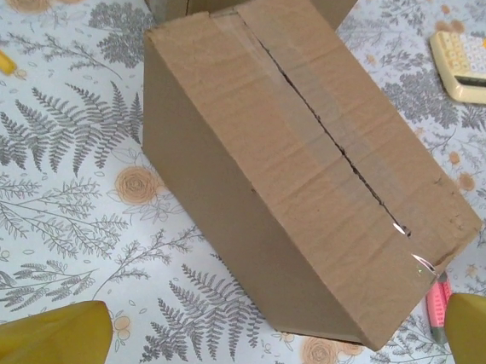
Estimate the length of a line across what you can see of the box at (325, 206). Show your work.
True size ≈ 23.0 cm
Edge pixels: (178, 19), (409, 313)
Size in the image = √((409 - 178)² + (313 - 19)²) = 374 px
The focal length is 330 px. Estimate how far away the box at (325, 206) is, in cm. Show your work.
Depth = focal length · true size / size in the image = 330 · 23.0 / 374 = 20.3 cm
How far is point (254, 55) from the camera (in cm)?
22.0
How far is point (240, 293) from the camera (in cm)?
33.3
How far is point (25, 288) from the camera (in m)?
0.278
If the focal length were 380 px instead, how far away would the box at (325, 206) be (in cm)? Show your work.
Depth = focal length · true size / size in the image = 380 · 23.0 / 374 = 23.4 cm
